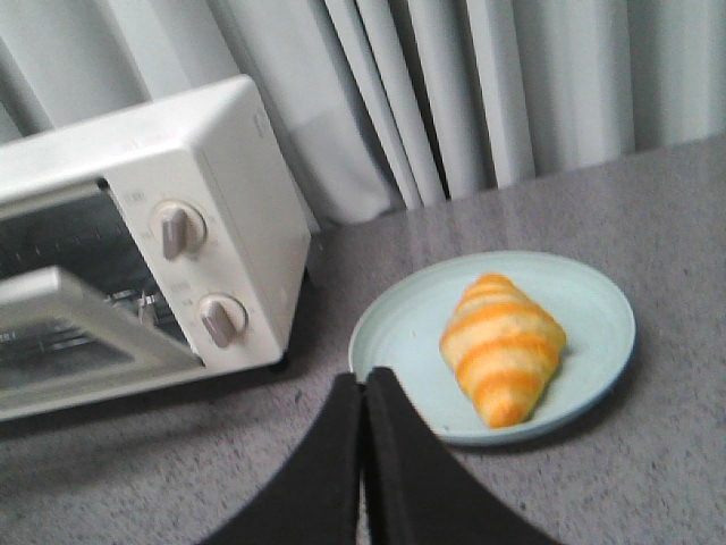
At what distance from the camera does pixel (397, 311) appear? Tell me briefly.

Pixel (397, 311) has a depth from the camera of 0.476 meters.

Please determine whether the pale green plate near (396, 329) is closer to the camera than pixel (665, 19). Return a boolean.

True

I'm checking: pixel (184, 304) further than 0.2 meters from the camera? Return a boolean.

True

What depth does the camera see pixel (658, 366) at? Tell me briefly.

The photo places pixel (658, 366) at a depth of 0.358 meters.

checking depth order, the striped golden bread near (504, 345) or pixel (555, 281) nearer the camera? Use a full sentence.

Looking at the striped golden bread near (504, 345) and pixel (555, 281), what sits nearer the lens is the striped golden bread near (504, 345).

Between pixel (221, 446) and pixel (698, 469), what's closest to the camera? Use a full sentence.

For pixel (221, 446) versus pixel (698, 469), closer to the camera is pixel (698, 469).

What's the spatial distance between the pale green plate near (396, 329) and the striped golden bread near (504, 345)? Use a full sentence.

distance from the pale green plate near (396, 329) to the striped golden bread near (504, 345) is roughly 0.126 meters

